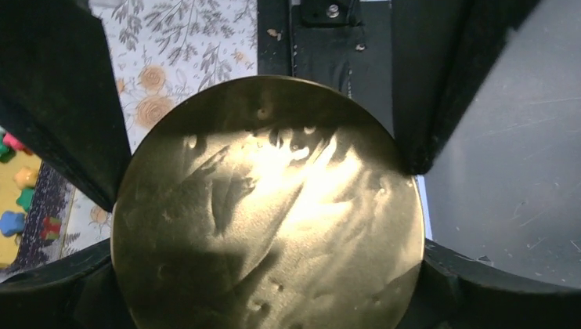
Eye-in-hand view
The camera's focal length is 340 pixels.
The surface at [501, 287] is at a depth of 6.4 cm.
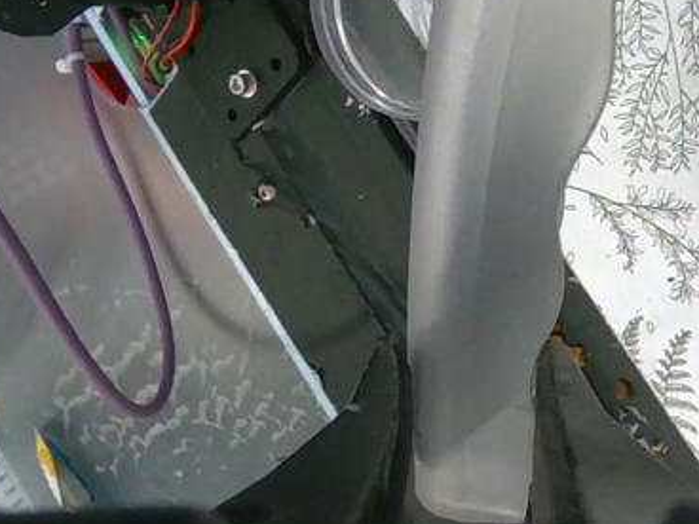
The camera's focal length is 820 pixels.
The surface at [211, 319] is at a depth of 48.0 cm.
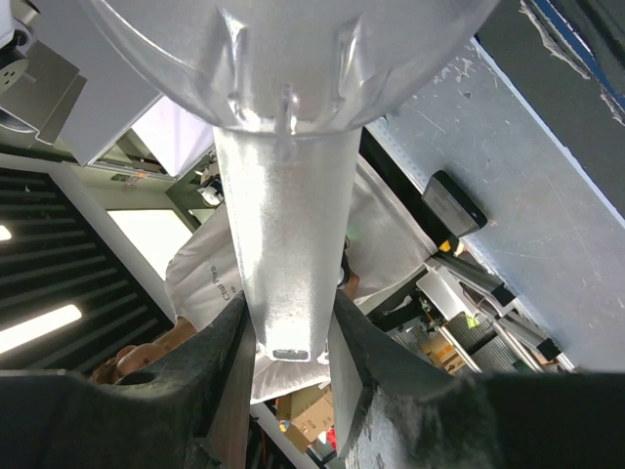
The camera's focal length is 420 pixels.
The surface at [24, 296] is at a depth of 261.9 cm.
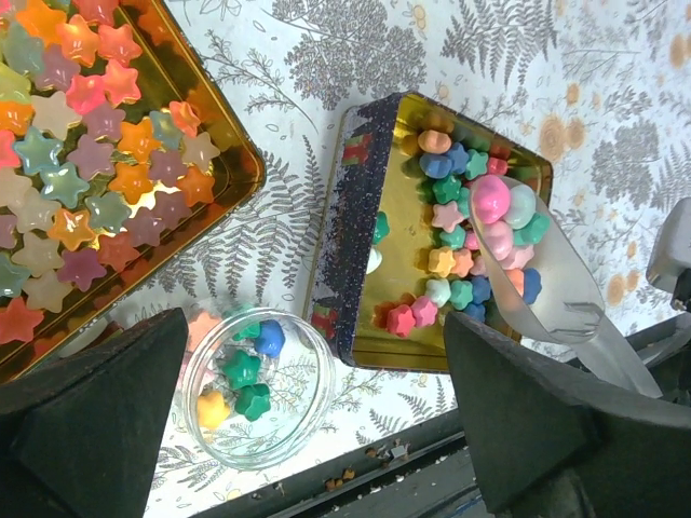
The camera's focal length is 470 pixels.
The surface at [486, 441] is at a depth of 11.3 cm.
